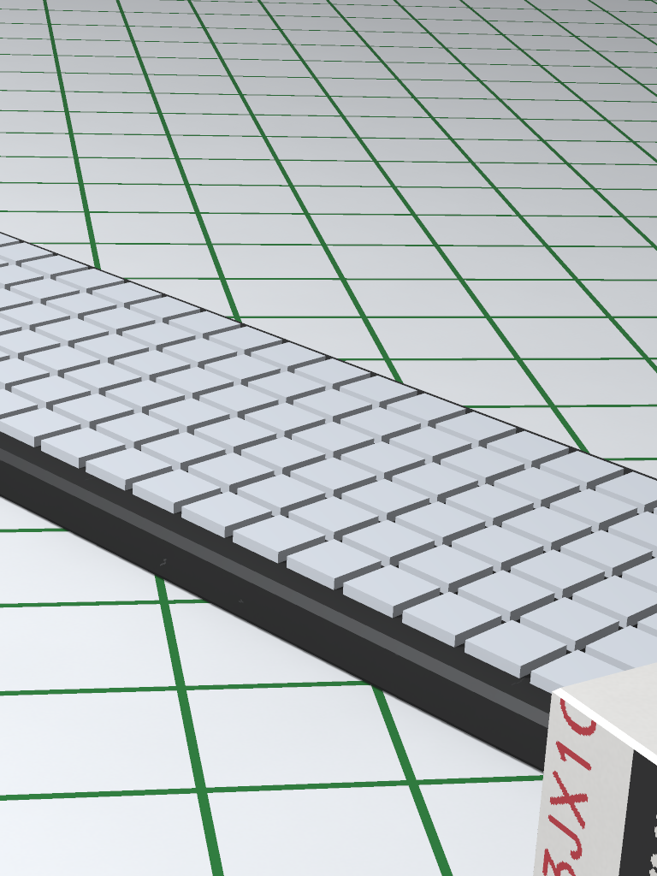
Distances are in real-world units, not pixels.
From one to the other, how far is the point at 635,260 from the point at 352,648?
0.375m

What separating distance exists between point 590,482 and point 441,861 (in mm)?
168

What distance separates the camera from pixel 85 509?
544 millimetres

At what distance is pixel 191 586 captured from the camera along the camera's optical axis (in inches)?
20.48

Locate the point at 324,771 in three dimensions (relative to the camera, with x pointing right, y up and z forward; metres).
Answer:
(-0.001, -0.070, 0.447)

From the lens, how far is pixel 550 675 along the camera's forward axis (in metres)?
0.456

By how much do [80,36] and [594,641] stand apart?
2.561 ft

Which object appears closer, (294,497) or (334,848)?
(334,848)

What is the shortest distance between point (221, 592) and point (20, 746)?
7.9 cm

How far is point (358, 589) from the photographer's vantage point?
49.1 cm

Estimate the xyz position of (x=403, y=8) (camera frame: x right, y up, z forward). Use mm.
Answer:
(47, 267, 1320)

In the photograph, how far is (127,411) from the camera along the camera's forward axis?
1.942 feet

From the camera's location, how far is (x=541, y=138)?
3.308 ft

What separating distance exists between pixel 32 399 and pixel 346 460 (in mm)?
95

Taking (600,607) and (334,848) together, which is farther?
(600,607)

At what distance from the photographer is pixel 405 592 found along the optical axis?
0.491 metres

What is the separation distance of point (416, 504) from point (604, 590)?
0.064m

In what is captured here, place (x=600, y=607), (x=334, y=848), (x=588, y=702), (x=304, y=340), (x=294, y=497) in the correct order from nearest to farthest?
1. (x=588, y=702)
2. (x=334, y=848)
3. (x=600, y=607)
4. (x=294, y=497)
5. (x=304, y=340)

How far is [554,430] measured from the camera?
643 mm

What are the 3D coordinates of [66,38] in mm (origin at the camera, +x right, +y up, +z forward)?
(-145, 221, 1174)

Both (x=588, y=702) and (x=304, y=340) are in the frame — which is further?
(x=304, y=340)

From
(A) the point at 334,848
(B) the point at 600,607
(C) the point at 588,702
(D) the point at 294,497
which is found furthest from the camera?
(D) the point at 294,497

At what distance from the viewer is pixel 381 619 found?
19.05 inches
